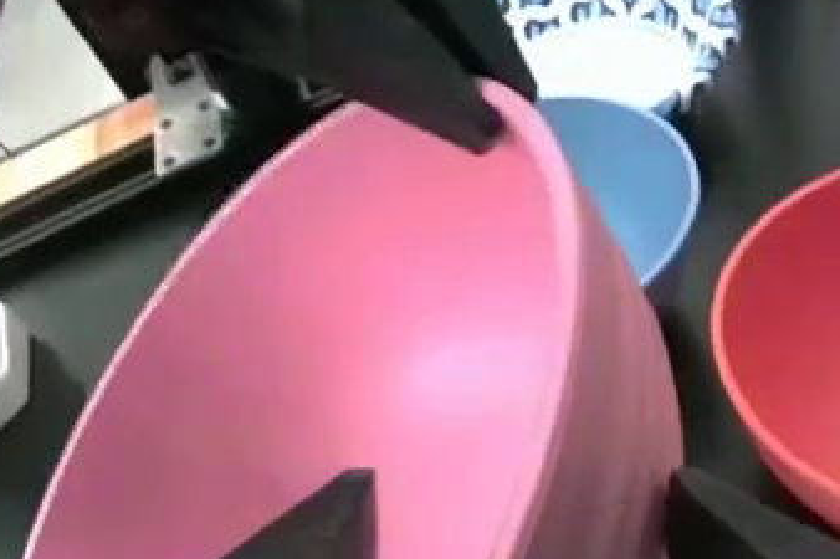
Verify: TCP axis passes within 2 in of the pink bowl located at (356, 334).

yes

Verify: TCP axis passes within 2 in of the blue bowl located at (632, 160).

no

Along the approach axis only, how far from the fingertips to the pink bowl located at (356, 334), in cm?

7.3 cm

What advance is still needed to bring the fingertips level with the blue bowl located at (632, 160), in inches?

10.8 in

